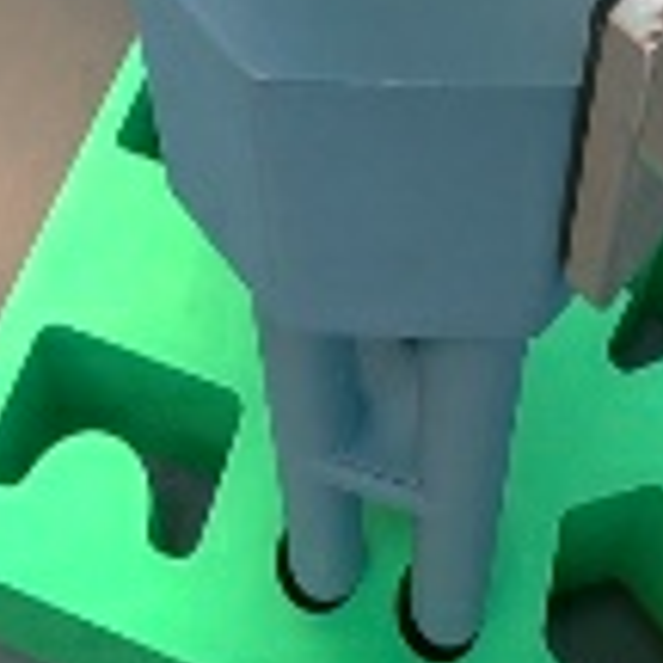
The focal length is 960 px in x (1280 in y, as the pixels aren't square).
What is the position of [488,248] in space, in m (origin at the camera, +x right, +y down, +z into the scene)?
(0.023, -0.009, 0.141)

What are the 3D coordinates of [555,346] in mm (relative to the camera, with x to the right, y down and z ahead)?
(64, 3, 270)

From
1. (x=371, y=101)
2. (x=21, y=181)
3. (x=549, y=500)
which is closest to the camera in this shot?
(x=371, y=101)

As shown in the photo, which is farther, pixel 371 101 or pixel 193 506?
pixel 193 506

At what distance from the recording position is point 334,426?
0.660 ft

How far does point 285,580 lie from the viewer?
25.9 centimetres

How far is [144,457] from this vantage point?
0.31 meters

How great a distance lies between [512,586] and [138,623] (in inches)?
3.66

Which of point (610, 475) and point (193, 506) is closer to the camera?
point (610, 475)

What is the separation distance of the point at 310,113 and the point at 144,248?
16.6 centimetres

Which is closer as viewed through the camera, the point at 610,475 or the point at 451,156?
the point at 451,156

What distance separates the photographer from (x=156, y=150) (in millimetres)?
332

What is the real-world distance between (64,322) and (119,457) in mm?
37

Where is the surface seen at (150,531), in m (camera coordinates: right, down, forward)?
(-0.047, 0.039, 0.257)

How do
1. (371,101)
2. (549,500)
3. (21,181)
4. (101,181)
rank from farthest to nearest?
(21,181), (101,181), (549,500), (371,101)

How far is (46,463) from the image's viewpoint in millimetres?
260

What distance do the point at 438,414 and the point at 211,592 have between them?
0.09 metres

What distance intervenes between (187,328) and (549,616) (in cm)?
12.6

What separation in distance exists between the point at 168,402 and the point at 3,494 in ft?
0.16

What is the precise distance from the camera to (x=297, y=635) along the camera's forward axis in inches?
9.42

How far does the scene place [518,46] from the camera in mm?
124

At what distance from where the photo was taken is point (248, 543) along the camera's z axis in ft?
0.82

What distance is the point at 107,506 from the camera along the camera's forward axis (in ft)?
0.83
